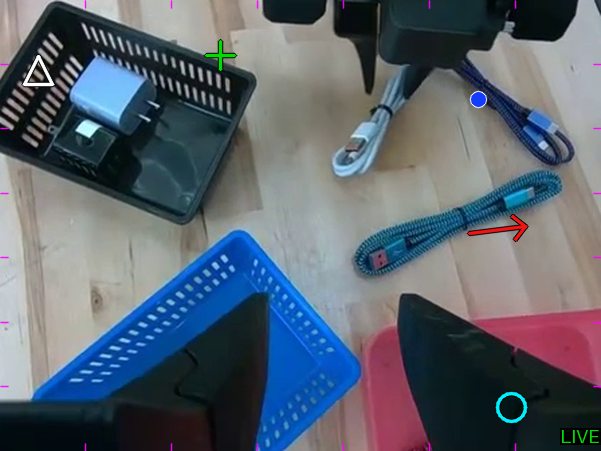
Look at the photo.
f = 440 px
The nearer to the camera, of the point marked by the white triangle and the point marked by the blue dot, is the point marked by the white triangle.
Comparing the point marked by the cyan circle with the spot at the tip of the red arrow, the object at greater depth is the spot at the tip of the red arrow.
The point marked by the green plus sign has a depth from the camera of 353 millimetres.
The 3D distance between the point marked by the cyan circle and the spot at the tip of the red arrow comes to 307 millimetres.
